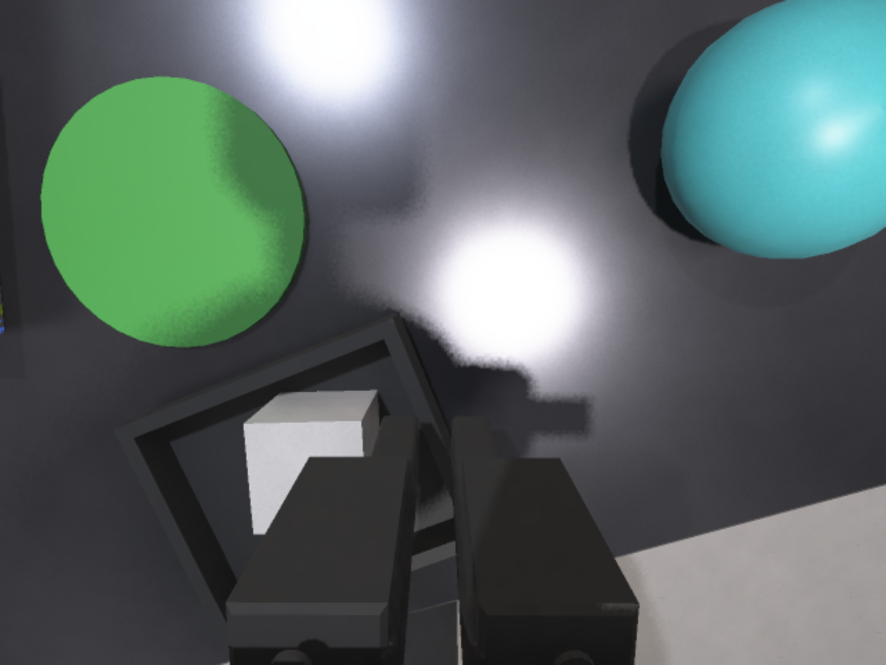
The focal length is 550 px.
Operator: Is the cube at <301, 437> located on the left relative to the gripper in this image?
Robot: Yes.
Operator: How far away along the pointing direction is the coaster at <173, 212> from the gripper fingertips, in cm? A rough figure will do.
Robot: About 3cm.
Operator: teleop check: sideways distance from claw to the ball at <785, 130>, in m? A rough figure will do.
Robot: For the ball at <785, 130>: 0.08m right.
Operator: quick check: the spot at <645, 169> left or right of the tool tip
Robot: Right, as far as I can tell.
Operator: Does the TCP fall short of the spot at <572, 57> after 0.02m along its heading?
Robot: Yes.
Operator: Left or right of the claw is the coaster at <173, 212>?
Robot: Left, judging by the image.
